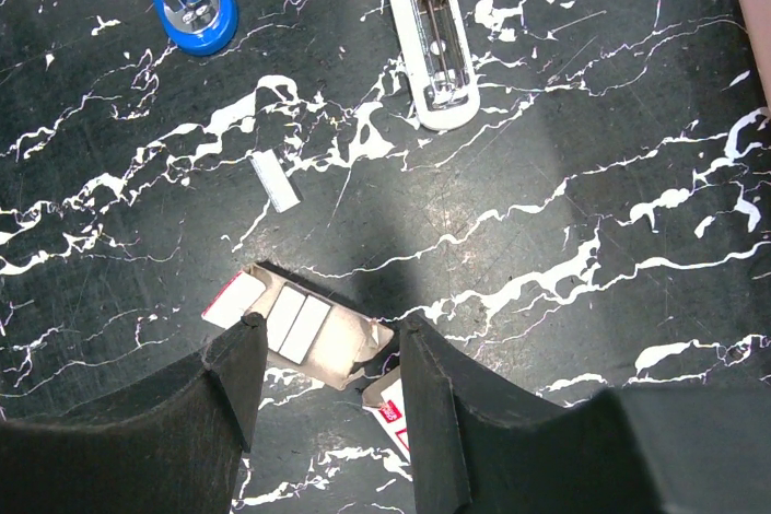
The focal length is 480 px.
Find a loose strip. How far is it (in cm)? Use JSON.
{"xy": [276, 179], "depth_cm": 23.8}
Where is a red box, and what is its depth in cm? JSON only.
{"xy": [392, 411], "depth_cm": 21.6}
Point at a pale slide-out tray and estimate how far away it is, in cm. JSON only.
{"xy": [349, 350], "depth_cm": 23.7}
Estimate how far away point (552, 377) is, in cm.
23.2
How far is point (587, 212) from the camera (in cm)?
22.6
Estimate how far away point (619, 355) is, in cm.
22.8
